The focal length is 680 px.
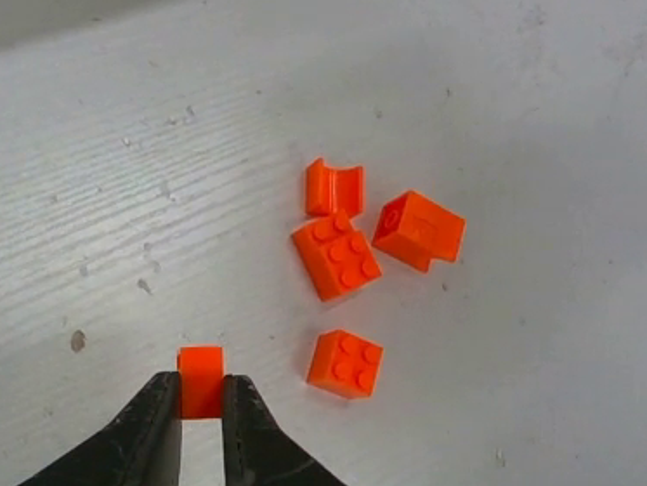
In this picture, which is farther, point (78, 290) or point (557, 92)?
point (557, 92)

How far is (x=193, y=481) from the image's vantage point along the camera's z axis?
0.595 ft

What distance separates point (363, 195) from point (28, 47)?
0.362ft

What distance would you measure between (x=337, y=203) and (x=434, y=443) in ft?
0.274

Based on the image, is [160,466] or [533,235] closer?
[160,466]

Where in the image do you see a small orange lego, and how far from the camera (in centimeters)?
(200, 375), 14.6 centimeters

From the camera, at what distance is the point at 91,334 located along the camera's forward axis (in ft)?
0.589

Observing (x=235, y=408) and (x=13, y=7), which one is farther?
(x=13, y=7)

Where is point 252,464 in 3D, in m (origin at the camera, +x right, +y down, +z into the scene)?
(-0.010, 0.030, 0.089)

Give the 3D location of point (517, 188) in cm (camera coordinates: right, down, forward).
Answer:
(7.1, -1.9, 26.5)

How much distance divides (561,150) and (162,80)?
15.8cm

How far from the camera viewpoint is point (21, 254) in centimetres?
17.7

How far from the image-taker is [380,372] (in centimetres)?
21.8

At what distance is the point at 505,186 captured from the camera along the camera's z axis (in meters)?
0.263

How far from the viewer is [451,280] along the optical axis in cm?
24.0

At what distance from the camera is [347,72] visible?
0.244m

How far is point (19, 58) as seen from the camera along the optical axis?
192 mm

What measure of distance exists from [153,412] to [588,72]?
252 mm
